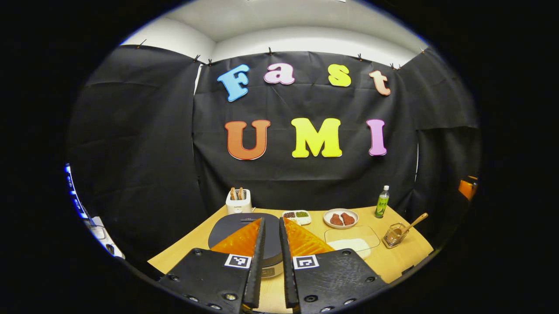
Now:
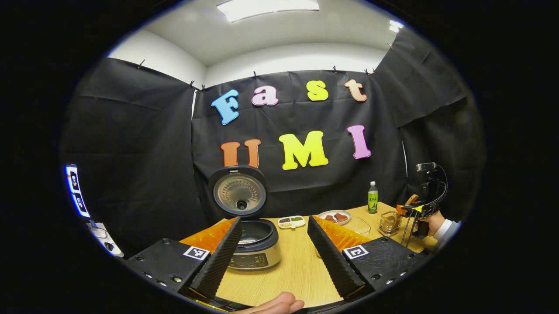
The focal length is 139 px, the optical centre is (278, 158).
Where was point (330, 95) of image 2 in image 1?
[353, 83]
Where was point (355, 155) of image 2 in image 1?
[371, 151]
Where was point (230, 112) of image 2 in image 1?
[238, 89]
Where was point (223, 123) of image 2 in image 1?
[230, 99]
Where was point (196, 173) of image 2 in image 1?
[196, 154]
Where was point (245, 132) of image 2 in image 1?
[253, 111]
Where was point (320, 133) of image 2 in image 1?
[337, 122]
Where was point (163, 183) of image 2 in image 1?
[158, 167]
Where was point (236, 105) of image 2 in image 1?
[246, 81]
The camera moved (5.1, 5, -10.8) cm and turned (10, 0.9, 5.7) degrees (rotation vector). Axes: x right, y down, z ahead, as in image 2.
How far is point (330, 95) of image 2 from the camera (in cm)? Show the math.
In image 1: (353, 83)
Lens distortion: too large to triangulate
Depth ≈ 104.1 cm
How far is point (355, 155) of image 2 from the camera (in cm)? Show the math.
In image 1: (371, 151)
Lens distortion: too large to triangulate
Depth ≈ 95.7 cm
